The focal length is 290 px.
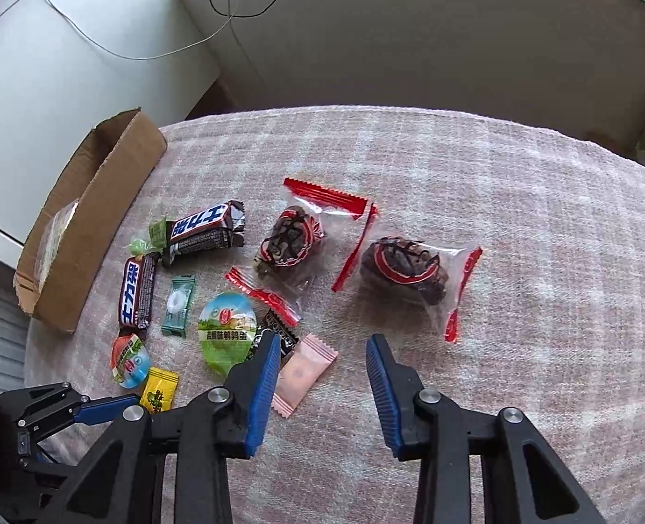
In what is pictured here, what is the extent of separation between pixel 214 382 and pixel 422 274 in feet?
0.467

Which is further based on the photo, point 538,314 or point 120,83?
point 120,83

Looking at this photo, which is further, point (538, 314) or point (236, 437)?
point (538, 314)

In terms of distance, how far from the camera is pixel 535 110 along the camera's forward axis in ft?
1.499

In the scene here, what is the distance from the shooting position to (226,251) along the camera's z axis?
0.680 ft

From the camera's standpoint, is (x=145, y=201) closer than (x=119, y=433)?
No

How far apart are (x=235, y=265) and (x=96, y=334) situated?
0.168 metres

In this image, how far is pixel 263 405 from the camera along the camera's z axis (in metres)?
0.079

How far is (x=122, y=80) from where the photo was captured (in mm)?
376

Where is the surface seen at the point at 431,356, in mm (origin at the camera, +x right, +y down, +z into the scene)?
(60, 52, 145)

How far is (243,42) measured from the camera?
0.513 meters

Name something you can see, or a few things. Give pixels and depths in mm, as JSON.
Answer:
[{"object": "open cardboard box", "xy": [98, 198], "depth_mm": 221}, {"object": "green jelly cup", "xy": [227, 333], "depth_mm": 159}, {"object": "pink candy", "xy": [304, 375], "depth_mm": 154}]

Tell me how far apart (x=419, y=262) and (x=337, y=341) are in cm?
6.6

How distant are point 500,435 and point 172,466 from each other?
20.4 centimetres

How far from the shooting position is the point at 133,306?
190mm

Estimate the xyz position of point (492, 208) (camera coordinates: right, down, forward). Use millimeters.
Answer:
(115, -37, 169)

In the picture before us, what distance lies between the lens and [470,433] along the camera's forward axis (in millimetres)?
62

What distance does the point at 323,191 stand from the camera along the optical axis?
17.9cm
